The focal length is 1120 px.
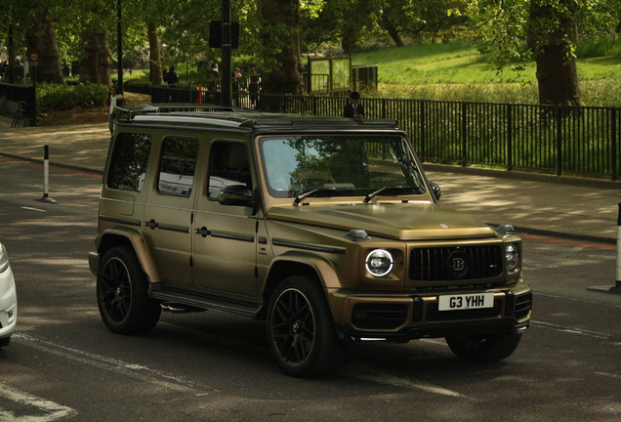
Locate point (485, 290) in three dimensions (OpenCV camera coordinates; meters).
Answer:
(1.20, 0.55, 7.66)

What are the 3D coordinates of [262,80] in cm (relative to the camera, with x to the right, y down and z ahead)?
(-148, -400, 3422)

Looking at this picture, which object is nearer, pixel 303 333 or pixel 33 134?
pixel 303 333

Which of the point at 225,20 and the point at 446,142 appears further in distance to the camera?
the point at 446,142

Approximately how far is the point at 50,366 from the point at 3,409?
1.25 metres

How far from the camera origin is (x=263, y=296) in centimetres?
809

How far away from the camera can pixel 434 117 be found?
26.2m

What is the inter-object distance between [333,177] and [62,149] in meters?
24.7

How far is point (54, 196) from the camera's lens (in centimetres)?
2169

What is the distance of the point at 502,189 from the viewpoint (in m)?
22.1

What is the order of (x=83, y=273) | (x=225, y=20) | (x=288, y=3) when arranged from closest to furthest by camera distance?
(x=83, y=273) → (x=225, y=20) → (x=288, y=3)

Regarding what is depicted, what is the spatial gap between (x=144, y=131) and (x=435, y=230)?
124 inches

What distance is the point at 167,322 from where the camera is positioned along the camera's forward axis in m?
10.2

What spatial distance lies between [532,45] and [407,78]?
43063mm

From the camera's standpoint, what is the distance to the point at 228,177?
8609mm

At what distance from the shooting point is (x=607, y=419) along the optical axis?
22.5 feet

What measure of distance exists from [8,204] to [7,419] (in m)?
14.0

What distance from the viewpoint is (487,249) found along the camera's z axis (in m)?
7.70

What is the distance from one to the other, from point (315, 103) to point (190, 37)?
406 centimetres

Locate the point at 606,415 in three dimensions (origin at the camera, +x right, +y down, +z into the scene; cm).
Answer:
(185, 127, 695)

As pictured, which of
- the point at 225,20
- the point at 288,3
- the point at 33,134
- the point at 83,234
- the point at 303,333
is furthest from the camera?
the point at 33,134

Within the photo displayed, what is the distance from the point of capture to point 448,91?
33.1 m

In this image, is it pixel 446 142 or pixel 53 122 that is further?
pixel 53 122
